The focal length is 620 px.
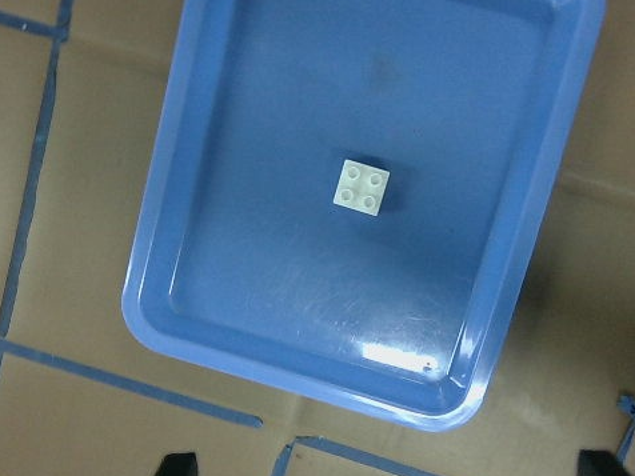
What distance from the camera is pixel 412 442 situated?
46.7 centimetres

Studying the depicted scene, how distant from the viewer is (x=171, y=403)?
49.9 cm

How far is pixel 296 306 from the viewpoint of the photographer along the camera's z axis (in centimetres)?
46.6

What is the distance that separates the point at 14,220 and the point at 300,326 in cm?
23.3

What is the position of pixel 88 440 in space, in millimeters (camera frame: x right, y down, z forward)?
(-186, 165, 518)

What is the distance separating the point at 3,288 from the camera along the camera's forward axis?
497 millimetres

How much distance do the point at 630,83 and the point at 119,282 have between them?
15.53 inches

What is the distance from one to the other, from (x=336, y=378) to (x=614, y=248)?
21.0 cm

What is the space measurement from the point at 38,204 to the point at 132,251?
0.327 ft

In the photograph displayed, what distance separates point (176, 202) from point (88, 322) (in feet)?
0.414

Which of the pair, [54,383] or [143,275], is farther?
[54,383]

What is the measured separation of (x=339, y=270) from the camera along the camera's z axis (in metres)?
0.459

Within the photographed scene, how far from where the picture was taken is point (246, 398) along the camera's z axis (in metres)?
0.491

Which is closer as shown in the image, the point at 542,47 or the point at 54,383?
the point at 542,47

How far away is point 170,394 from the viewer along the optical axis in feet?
1.633

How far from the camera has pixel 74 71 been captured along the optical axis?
458mm

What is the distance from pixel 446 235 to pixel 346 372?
12.2 centimetres

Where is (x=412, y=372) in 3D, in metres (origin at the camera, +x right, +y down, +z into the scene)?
(0.068, 0.097, 0.445)

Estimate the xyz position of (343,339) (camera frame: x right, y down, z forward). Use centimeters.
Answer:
(2.0, 7.6, 46.6)

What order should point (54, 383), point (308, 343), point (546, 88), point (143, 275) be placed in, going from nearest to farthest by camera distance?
point (546, 88) < point (143, 275) < point (308, 343) < point (54, 383)

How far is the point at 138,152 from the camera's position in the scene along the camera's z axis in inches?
18.28

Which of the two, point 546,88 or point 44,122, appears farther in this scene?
point 44,122

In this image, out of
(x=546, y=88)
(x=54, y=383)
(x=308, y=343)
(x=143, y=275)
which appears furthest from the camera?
(x=54, y=383)
